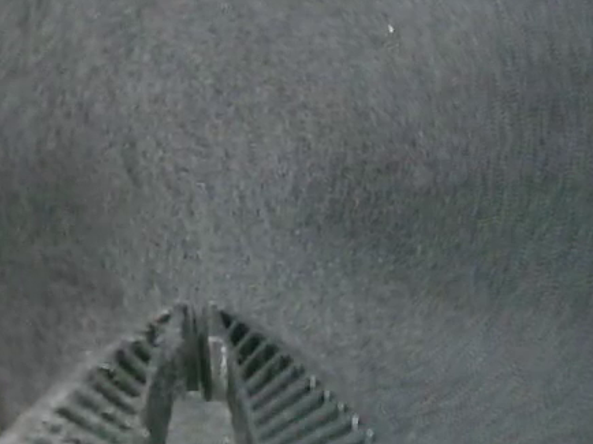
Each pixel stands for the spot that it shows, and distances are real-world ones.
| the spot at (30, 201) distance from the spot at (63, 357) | 4.4 cm |
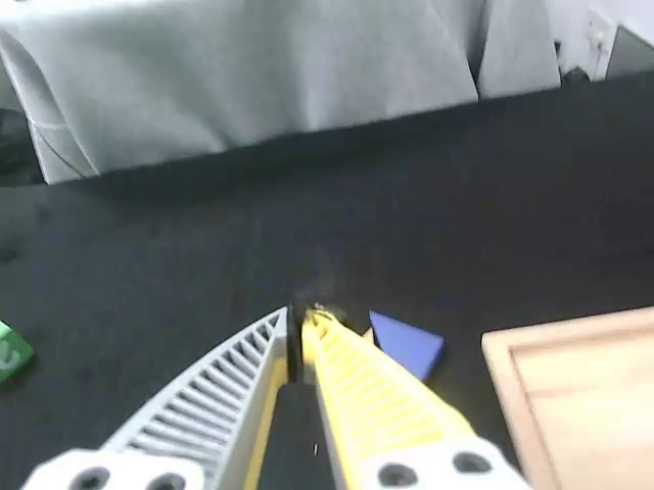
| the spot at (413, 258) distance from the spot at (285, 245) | 9.6 cm |
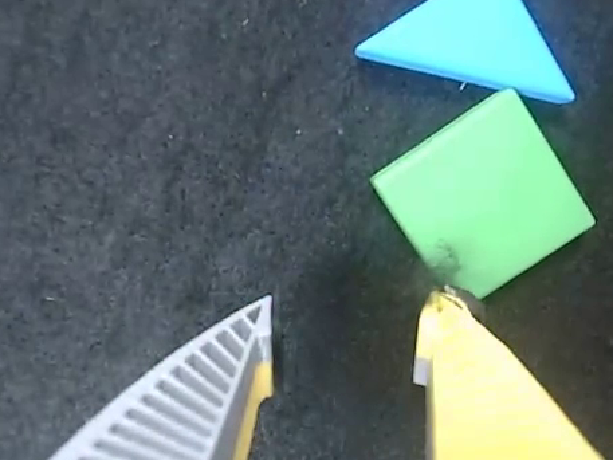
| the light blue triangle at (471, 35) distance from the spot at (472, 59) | 0.5 cm |
